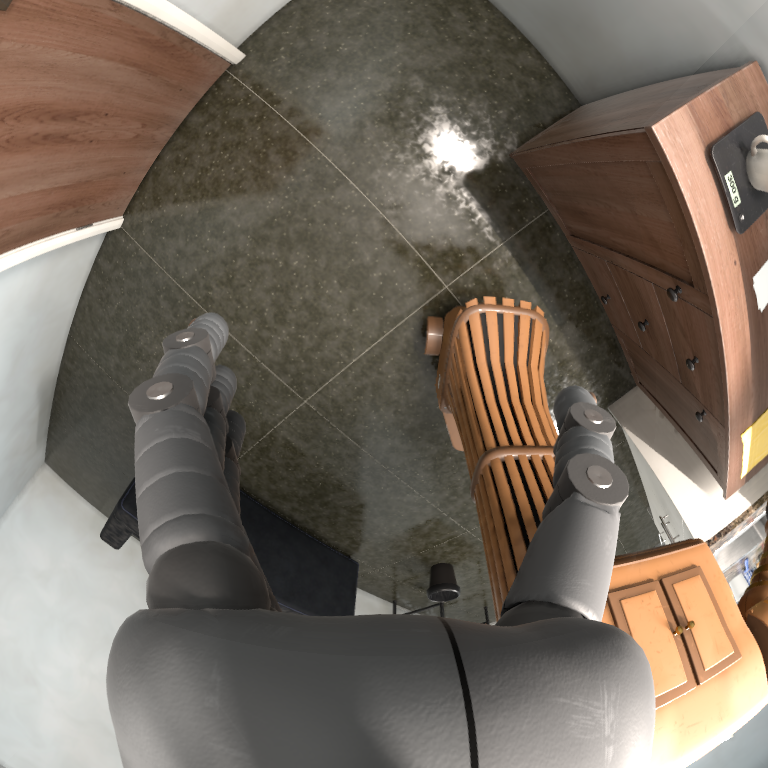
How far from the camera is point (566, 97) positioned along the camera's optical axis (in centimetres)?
83.0

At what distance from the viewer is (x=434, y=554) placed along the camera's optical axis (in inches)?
86.93

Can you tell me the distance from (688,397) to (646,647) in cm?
91.1

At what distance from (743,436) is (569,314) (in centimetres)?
86.0

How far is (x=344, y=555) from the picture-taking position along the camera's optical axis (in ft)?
7.067

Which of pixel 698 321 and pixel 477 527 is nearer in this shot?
pixel 698 321

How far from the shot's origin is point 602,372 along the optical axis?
1.421m

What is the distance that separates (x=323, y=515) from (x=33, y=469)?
8.791 ft

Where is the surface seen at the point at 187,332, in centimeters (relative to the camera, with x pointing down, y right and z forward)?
(-1.7, -6.4, 10.0)

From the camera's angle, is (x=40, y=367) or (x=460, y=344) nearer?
(x=460, y=344)

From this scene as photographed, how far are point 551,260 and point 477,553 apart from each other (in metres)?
1.972

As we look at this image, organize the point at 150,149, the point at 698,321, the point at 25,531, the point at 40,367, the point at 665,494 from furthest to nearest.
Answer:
the point at 25,531
the point at 40,367
the point at 665,494
the point at 150,149
the point at 698,321

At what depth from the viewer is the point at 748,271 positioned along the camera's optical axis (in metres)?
0.373

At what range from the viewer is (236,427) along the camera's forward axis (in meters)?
0.138

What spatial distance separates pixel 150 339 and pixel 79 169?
0.914 m

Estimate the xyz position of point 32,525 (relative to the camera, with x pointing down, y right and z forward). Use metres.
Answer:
(1.198, -2.976, 1.665)

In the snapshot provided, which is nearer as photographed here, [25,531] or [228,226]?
[228,226]

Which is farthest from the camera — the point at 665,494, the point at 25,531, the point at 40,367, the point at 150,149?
the point at 25,531

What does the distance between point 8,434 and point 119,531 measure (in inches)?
38.28

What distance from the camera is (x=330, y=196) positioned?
109.4 centimetres

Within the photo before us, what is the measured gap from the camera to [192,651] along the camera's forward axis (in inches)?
0.95

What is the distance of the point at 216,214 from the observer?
1.118 meters

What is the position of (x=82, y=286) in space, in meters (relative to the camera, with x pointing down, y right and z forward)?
(-0.490, -1.516, 1.230)
